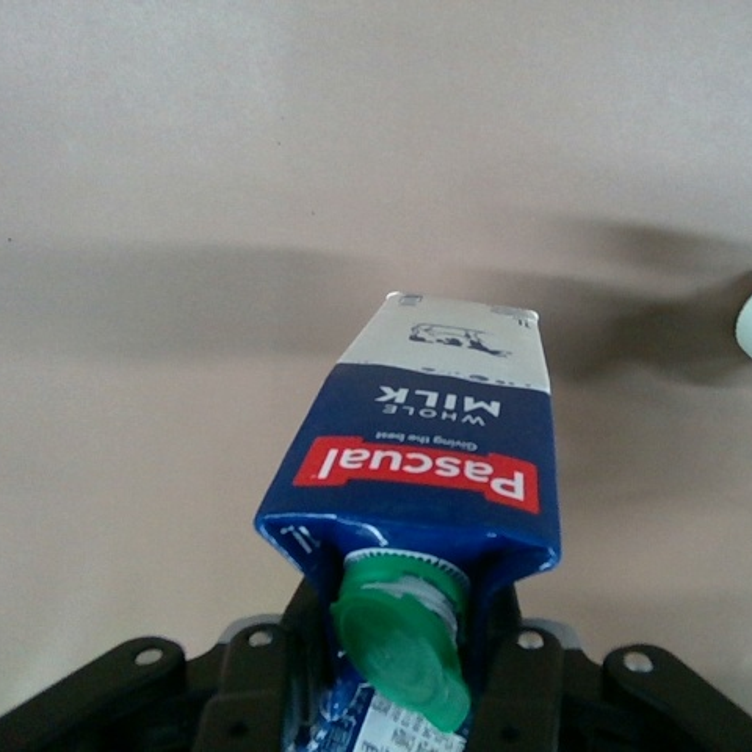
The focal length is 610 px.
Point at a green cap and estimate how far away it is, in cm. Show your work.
Pixel: (400, 607)
Edges: (397, 552), (401, 706)
Apparent span = sqrt((401 - 397)^2 + (706 - 552)^2) = 154 px
Physical span ≈ 3.4 cm
Depth = focal length * physical span / apparent span = 610 * 3.4 / 154 = 13.5 cm
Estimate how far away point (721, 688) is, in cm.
68.5
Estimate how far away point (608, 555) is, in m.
0.591
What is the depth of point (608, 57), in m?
0.408
